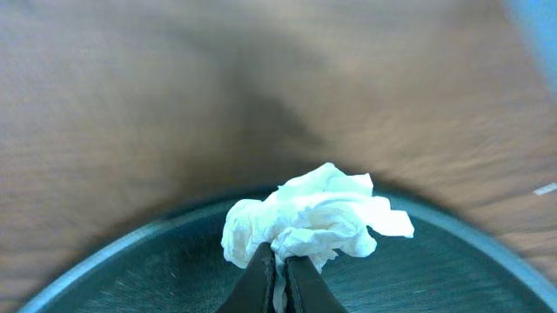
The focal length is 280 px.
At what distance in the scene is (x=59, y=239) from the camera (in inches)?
5.72

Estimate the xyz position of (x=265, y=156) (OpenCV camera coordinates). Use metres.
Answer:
(-0.009, 0.000, 0.174)

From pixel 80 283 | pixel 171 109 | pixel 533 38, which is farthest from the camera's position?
pixel 533 38

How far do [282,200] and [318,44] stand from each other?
0.146 meters

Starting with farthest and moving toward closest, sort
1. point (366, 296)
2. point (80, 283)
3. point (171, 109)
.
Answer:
1. point (171, 109)
2. point (366, 296)
3. point (80, 283)

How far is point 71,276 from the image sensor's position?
135 mm

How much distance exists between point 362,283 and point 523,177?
14.1 cm

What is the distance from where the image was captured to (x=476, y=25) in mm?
229

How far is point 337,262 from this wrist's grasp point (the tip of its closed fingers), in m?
0.074

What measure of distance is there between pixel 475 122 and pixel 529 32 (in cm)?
10.8

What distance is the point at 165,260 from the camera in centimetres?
14.4

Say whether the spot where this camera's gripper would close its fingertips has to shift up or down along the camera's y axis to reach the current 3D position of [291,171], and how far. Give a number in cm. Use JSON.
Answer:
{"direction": "up", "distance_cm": 2.5}

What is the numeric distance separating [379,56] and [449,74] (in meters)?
0.056

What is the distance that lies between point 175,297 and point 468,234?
16.8 cm

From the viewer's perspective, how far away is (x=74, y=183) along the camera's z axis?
0.154m

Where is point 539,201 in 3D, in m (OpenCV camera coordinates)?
(0.176, 0.030, 0.190)

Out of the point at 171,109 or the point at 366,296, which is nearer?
the point at 366,296

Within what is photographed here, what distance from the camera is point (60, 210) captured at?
149 millimetres

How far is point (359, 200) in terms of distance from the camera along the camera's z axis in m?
0.104

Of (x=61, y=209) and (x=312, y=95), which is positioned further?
(x=312, y=95)

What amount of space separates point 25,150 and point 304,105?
164 millimetres

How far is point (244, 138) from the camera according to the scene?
17.5 cm

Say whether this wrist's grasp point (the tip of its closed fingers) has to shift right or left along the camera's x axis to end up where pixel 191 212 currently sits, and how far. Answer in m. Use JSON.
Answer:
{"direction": "left", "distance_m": 0.047}

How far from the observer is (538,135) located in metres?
0.205

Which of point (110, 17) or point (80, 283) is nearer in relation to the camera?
point (80, 283)

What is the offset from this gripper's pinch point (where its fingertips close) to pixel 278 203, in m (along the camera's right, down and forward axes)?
(0.000, -0.018, -0.001)

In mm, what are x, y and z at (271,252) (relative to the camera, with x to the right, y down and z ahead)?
(-3, 30, 88)
